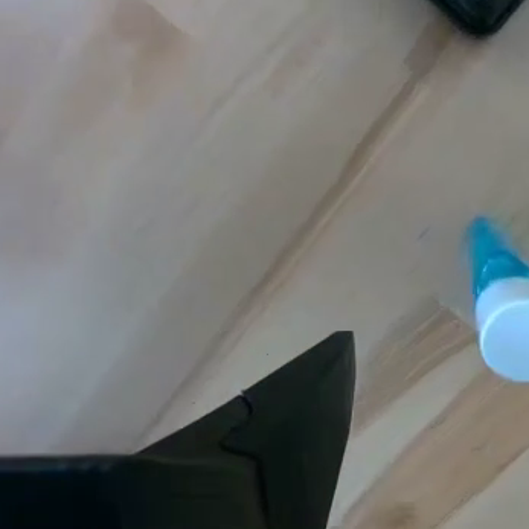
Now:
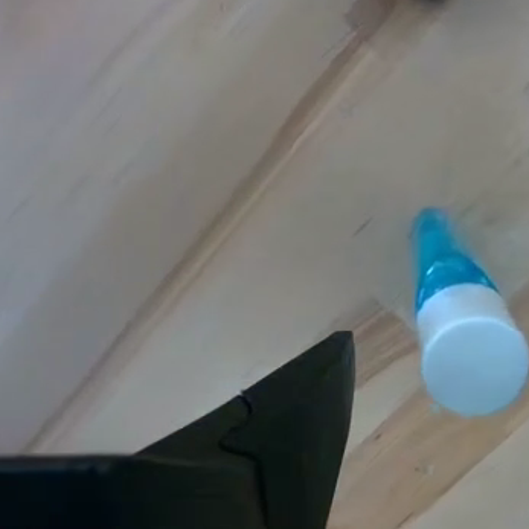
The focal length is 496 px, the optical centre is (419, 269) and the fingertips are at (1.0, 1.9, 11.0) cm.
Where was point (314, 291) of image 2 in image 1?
[383, 292]
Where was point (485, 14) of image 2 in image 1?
[524, 48]
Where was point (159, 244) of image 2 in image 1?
[252, 255]
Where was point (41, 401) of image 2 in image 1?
[157, 390]
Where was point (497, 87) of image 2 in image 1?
out of view
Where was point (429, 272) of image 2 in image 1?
[483, 270]
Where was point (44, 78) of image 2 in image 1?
[159, 122]
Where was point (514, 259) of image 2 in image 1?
out of view
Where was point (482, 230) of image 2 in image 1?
[528, 234]
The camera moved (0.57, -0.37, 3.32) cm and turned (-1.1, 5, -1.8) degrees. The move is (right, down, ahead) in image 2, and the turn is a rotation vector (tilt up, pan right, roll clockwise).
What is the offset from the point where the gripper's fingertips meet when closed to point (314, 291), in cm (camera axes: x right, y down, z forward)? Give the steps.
Same point in image 1: (383, 292)
Lens distortion: small
With the camera's turn undone = (383, 292) rotated by (1.1, -5, 1.8) degrees = (339, 281)
Disparity in x = 339 - 314 = 25 px
Pixels from centre = 339 - 419 = -80 px
Depth = (focal length · move right - pixels from centre · move ahead) / disparity = (496 · 0.57 - (-80) · 3.32) / 25 = (282.72 - (-265.6)) / 25 = 548.32 / 25 = 21.9 cm
Right of the camera = (x - centre x) · depth / focal length = (314 - 419) · 21.9 / 496 = -4.6 cm
Down from the camera = (y - centre y) · depth / focal length = (291 - 269) · 21.9 / 496 = 1.0 cm
From the fingertips = (right, down, depth) - fingertips = (-4.6, 1.0, 21.9) - (1.0, 1.9, 11.0) = (-5.6, -0.9, 10.9) cm
Would the fingertips close on that exact spot? no
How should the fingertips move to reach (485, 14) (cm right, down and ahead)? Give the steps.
Same point in image 1: (524, 48)
Lens distortion: small
With the camera's turn undone = (524, 48) rotated by (1.1, -5, 1.8) degrees = (487, 43)
Disparity in y = 43 - 14 = 29 px
Pixels from centre = 43 - 269 = -226 px
Depth = (focal length · move down - pixels from centre · move ahead) / disparity = (496 · (-0.37) - (-226) · 3.32) / 29 = (-183.52 - (-750.32)) / 29 = 566.8 / 29 = 19.5 cm
Right of the camera = (x - centre x) · depth / focal length = (485 - 419) · 19.5 / 496 = 2.6 cm
Down from the camera = (y - centre y) · depth / focal length = (14 - 269) · 19.5 / 496 = -10.0 cm
From the fingertips = (right, down, depth) - fingertips = (2.6, -10.0, 19.5) - (1.0, 1.9, 11.0) = (1.6, -11.9, 8.5) cm
Would the fingertips close on that exact spot? no
